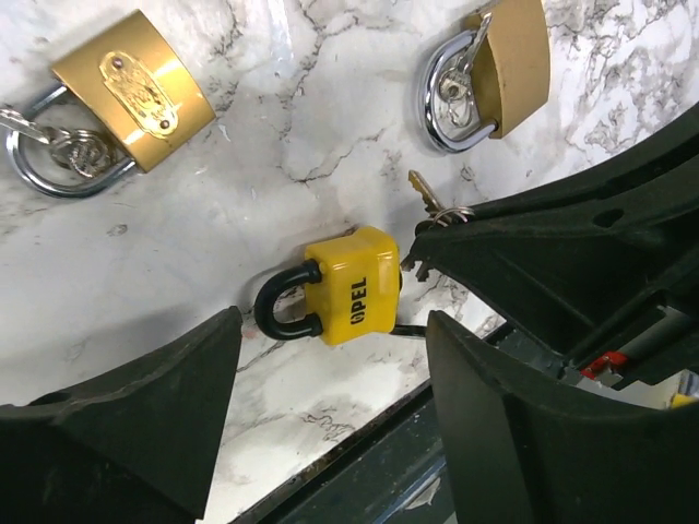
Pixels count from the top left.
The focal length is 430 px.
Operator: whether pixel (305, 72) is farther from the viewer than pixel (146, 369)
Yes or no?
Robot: Yes
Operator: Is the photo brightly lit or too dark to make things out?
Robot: Brightly lit
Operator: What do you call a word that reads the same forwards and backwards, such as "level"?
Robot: A palindrome
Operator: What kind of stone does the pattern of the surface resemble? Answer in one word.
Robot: Marble
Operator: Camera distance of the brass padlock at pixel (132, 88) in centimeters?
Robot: 12.4
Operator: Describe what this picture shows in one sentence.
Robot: Black gripper fingers, one holding a ring of keys, are over a white marble-patterned surface with a yellow padlock and two brass-coloured padlocks on it.
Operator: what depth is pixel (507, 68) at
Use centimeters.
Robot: 22.1
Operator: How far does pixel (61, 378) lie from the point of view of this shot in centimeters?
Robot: 14.3
